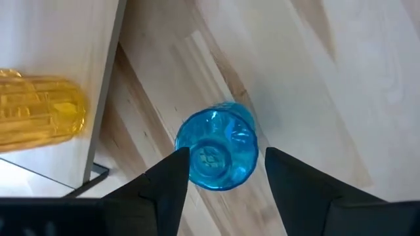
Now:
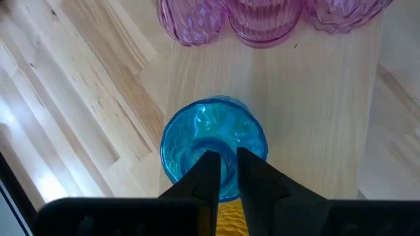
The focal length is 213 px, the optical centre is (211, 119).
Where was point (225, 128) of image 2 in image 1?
moved
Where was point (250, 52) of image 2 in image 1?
out of view
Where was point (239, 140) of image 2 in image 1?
moved
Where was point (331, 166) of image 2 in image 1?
[85, 45]
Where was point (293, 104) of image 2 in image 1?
out of view
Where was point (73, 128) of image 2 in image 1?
out of view
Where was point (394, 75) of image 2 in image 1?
out of view
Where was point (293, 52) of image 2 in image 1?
out of view
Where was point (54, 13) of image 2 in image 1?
out of view
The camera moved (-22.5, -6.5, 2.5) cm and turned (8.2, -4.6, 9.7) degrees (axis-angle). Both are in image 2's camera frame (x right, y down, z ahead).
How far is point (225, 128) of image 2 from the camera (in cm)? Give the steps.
Same point in image 1: it moved, so can't triangulate
Depth ~ 12.5 cm
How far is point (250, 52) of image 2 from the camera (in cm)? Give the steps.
Same point in image 1: out of view, so can't triangulate
Depth ~ 21.3 cm
